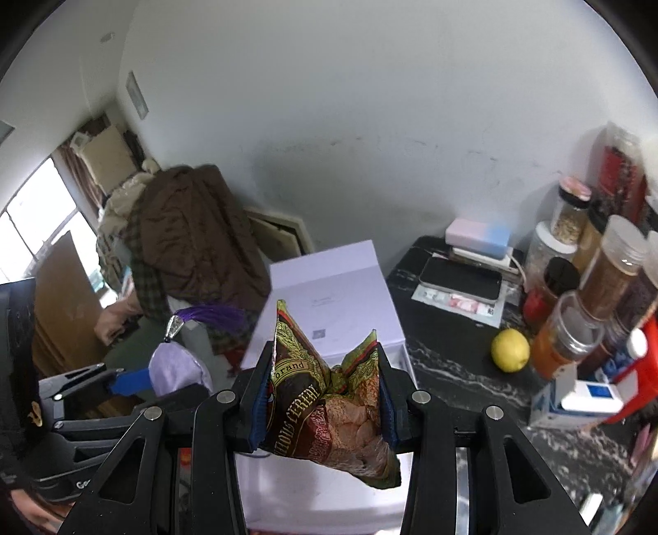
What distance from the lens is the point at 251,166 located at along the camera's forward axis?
794mm

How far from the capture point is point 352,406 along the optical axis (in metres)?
0.093

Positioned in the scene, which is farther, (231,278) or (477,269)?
(231,278)

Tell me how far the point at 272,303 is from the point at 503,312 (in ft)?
1.301

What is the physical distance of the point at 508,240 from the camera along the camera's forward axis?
337 millimetres

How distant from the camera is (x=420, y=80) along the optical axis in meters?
0.285

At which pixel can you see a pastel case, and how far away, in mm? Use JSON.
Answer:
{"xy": [477, 234], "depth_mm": 372}

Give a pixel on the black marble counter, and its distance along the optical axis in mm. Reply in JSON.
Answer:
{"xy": [452, 354], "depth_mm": 314}

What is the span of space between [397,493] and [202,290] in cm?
74.2

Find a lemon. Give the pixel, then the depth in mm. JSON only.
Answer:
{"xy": [509, 349], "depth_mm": 247}

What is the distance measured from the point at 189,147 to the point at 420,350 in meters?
1.338

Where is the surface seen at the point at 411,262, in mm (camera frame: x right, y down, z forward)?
(160, -34, 452)

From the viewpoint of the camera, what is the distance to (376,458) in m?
0.094

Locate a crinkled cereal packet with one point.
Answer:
(325, 398)

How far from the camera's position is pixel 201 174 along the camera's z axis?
705 millimetres

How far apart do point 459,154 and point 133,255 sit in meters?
0.846

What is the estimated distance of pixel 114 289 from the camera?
1414 mm

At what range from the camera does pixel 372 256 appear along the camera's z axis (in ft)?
1.594

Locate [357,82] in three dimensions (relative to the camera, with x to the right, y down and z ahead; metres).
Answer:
(0.059, -0.362, 0.356)

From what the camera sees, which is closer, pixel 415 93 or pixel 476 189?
pixel 415 93

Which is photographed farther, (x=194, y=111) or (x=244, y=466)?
(x=194, y=111)
